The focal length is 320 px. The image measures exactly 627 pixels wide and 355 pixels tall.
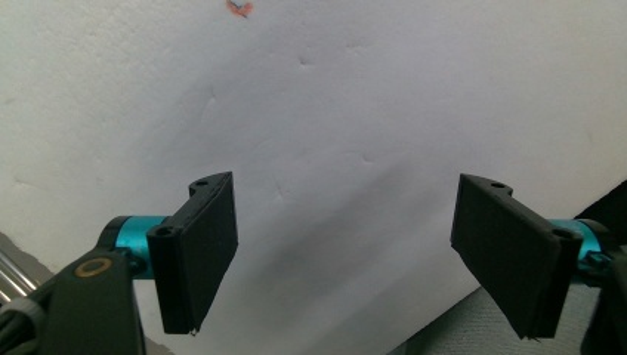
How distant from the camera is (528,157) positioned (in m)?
0.128

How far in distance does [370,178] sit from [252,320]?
82 mm

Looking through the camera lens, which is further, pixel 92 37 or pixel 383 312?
pixel 383 312

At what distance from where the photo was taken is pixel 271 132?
127 millimetres

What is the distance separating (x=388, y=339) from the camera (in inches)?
5.73

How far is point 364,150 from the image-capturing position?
0.128 metres

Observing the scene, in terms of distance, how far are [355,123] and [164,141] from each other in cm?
7.6

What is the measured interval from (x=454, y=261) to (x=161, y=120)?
0.441 feet

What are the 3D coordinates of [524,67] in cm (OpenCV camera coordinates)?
(8.0, -4.2, 12.1)

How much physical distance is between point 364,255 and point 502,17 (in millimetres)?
106

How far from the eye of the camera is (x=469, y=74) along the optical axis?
122 mm

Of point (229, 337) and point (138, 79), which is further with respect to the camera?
point (229, 337)

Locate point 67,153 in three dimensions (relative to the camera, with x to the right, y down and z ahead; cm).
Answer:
(-10.0, -1.0, 12.9)

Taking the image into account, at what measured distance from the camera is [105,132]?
128mm

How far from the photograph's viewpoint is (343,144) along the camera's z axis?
127 mm

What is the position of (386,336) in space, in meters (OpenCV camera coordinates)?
(0.033, 0.072, 0.145)

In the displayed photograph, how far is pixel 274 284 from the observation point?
5.50 inches

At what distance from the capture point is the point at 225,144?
0.128 meters

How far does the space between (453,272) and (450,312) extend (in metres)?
0.024

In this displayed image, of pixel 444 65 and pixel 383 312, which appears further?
pixel 383 312

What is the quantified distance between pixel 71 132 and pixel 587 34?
0.202 metres
